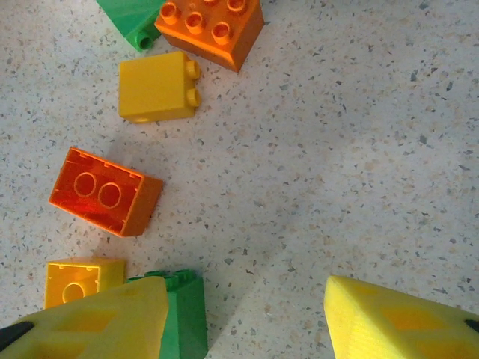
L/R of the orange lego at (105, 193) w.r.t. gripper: left
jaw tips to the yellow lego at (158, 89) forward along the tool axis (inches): 3.6
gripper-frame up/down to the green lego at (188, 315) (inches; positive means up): -1.5
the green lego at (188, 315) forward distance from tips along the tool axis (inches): 0.9
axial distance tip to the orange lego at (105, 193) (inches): 2.4
